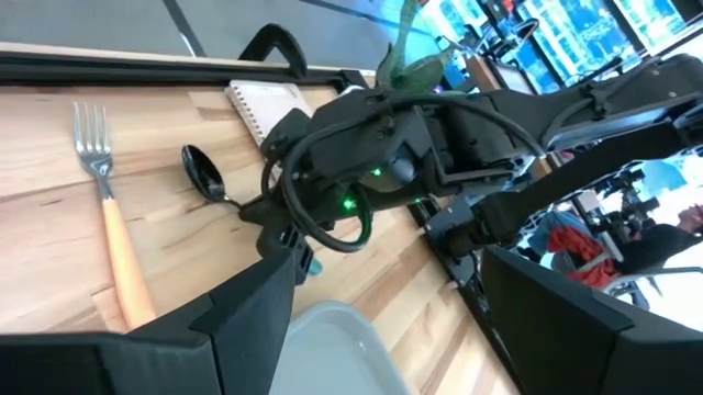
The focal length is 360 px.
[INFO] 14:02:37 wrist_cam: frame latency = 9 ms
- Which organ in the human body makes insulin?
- The pancreas
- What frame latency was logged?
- 9 ms
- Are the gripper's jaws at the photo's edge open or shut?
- Open
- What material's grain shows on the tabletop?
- Wood
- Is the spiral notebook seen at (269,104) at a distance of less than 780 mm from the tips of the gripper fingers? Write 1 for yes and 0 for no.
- 1
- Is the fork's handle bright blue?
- No, it's light orange.
